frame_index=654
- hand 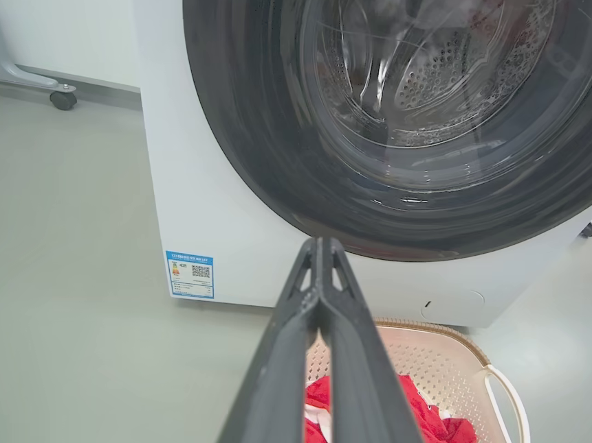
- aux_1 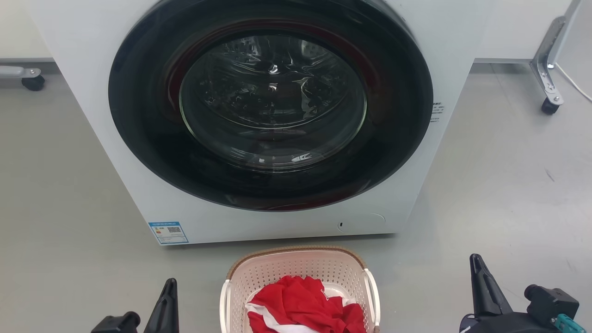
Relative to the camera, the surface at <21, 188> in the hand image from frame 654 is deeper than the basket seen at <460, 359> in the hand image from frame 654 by 26.2 cm.
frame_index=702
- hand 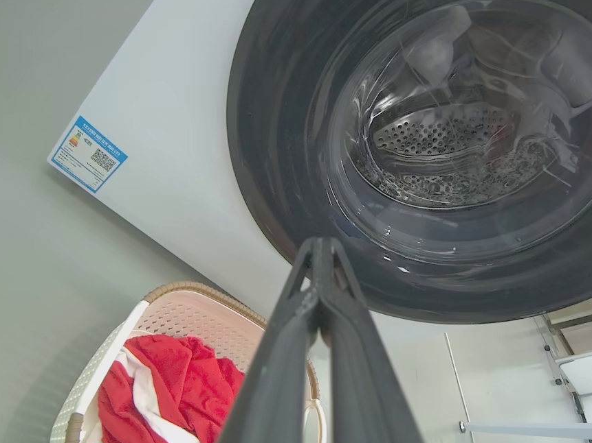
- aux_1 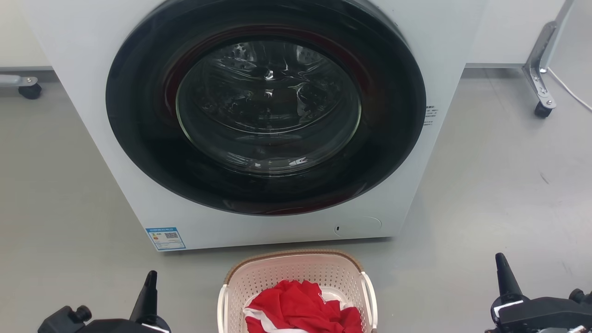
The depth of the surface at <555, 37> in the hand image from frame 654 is 30.9 cm.
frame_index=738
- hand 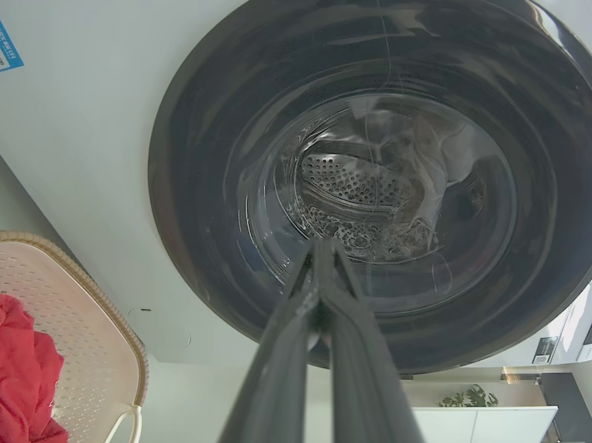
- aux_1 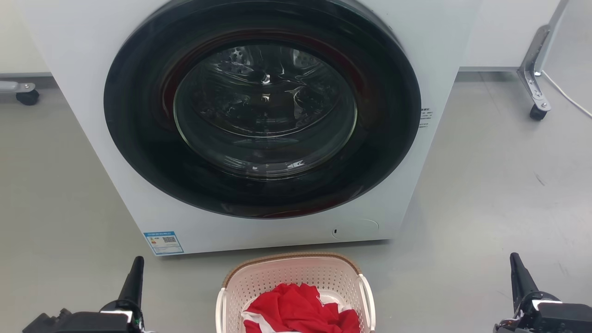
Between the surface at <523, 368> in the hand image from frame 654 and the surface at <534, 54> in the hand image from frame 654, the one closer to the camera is the surface at <534, 54> in the hand image from frame 654.
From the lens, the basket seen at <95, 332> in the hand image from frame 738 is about 44.0 cm away.
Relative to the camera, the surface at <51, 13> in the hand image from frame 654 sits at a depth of 86.2 cm.
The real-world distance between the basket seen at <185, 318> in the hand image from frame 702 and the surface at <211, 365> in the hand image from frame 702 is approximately 7.2 cm.
